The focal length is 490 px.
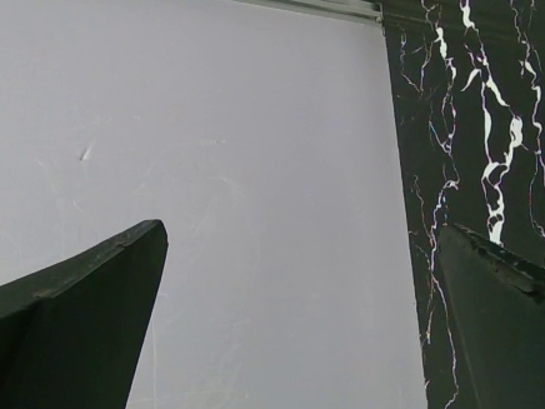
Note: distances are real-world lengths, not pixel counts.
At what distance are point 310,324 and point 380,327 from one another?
0.074 meters

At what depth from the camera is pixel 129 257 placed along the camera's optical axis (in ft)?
0.407

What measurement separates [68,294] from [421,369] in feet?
1.265

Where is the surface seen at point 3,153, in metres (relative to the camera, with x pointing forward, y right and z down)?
(0.408, -0.218, -0.042)

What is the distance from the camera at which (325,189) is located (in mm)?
494

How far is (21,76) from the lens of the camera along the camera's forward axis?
0.423 metres

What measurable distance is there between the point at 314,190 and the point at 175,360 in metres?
0.201

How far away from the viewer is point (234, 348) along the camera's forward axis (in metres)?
0.438

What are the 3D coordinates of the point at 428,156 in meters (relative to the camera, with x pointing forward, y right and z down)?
(0.411, 0.135, -0.041)

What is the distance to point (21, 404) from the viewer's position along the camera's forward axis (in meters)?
0.081

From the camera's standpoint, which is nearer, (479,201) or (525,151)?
(525,151)

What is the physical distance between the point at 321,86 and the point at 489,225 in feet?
0.810

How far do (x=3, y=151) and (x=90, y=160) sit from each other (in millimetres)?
66

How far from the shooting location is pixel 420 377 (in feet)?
1.376

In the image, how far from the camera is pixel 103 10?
0.456 meters

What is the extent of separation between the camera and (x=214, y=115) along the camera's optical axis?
0.472 metres

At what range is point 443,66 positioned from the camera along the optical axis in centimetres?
39.1

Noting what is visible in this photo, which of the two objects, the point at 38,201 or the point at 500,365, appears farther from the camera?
the point at 38,201

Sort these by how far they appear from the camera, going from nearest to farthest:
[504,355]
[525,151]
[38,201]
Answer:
[504,355], [525,151], [38,201]

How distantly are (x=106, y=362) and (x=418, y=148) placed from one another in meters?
0.364

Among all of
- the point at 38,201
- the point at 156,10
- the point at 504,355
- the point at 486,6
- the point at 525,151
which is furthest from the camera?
the point at 156,10

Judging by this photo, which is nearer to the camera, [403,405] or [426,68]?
[426,68]

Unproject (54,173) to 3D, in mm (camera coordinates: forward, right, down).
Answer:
(418, -181, -27)
